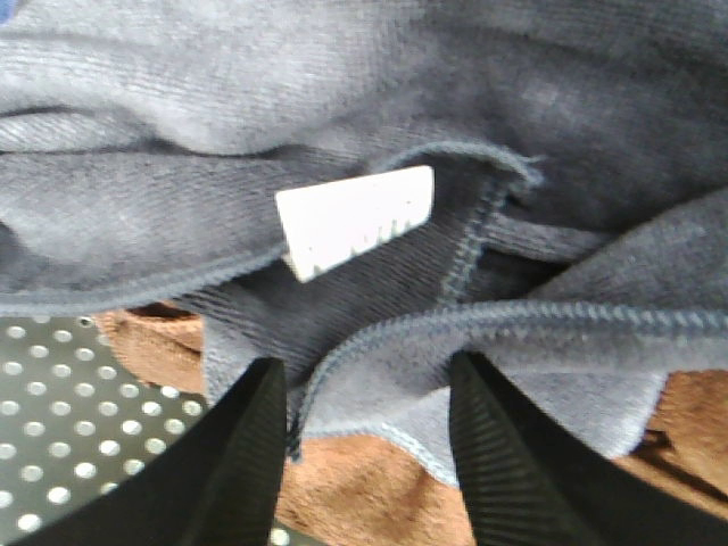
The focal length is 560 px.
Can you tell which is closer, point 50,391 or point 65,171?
point 65,171

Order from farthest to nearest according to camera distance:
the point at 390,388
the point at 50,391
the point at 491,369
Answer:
the point at 50,391
the point at 390,388
the point at 491,369

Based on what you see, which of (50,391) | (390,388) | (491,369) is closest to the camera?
(491,369)

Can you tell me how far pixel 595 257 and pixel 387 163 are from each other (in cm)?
4.8

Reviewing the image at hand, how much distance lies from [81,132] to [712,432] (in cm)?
16.3

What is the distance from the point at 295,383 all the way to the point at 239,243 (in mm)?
40

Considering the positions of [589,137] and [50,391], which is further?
[50,391]

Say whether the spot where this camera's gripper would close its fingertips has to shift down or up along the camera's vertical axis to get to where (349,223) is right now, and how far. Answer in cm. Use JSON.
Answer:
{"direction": "up", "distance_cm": 3.6}

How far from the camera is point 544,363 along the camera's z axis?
0.116m

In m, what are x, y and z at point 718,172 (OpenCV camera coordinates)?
(0.072, -0.015, 0.115)

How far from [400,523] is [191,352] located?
0.081m

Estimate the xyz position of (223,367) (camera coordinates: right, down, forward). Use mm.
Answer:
(-35, 30, 142)

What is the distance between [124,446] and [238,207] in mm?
118

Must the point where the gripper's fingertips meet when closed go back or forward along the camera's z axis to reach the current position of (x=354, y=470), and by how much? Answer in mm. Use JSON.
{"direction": "forward", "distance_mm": 55}

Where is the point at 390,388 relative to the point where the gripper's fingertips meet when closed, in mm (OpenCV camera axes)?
(7, 1, 9)

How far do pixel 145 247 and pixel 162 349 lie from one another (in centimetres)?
6.0

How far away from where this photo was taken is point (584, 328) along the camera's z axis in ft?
0.352

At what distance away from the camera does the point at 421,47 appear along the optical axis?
0.359 feet

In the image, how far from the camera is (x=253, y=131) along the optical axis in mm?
118

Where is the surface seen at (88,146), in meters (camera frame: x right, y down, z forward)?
(-0.060, -0.023, 0.125)

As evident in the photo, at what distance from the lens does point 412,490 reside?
0.560 feet

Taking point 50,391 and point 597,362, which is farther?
point 50,391

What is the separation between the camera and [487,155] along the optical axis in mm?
112

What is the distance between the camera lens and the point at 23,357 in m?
0.199

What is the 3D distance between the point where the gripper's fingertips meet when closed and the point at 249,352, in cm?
3.2

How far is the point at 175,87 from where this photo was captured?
4.54 inches

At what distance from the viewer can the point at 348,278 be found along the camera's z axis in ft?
0.435
